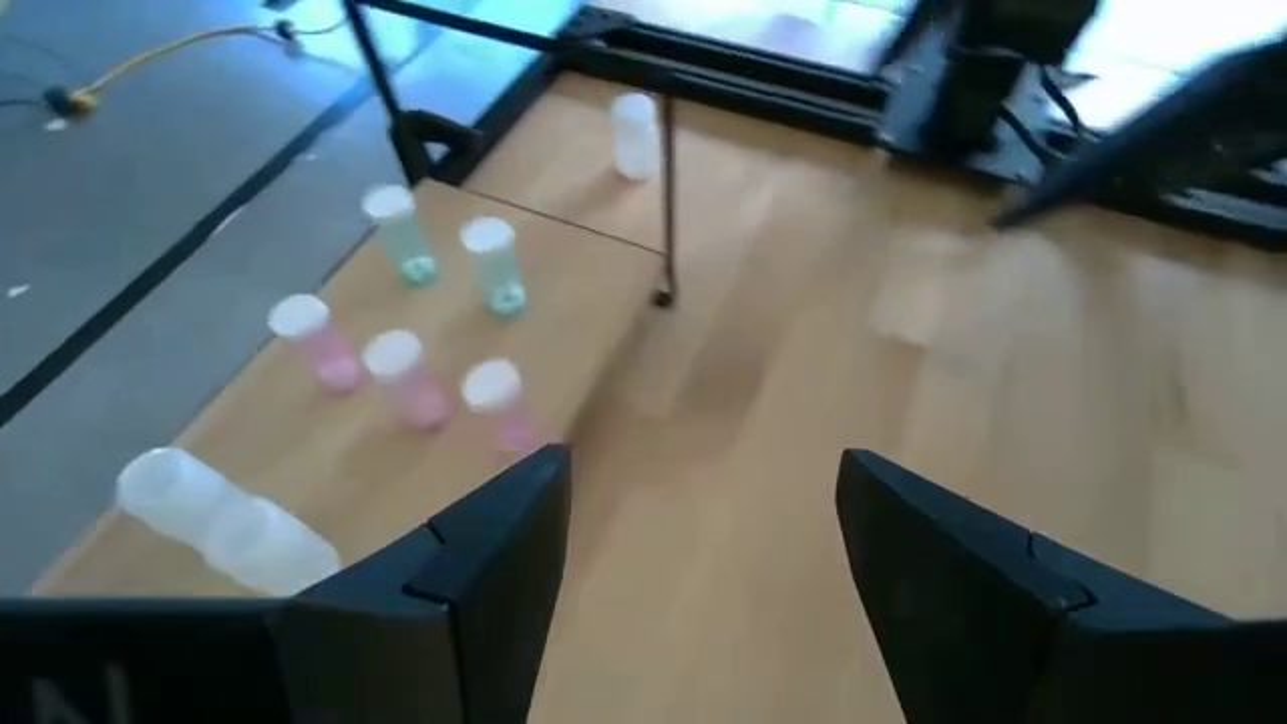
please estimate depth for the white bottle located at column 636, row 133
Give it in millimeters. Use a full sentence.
From where the picture was taken, the white bottle located at column 636, row 133 is about 504 millimetres away.
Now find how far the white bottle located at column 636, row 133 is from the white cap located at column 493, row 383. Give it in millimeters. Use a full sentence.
The vector from the white cap located at column 493, row 383 to the white bottle located at column 636, row 133 has a length of 284 millimetres.
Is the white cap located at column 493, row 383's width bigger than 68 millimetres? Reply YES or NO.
NO.
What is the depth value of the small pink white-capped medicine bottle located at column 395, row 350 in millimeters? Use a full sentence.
The small pink white-capped medicine bottle located at column 395, row 350 appears at a camera distance of 315 millimetres.
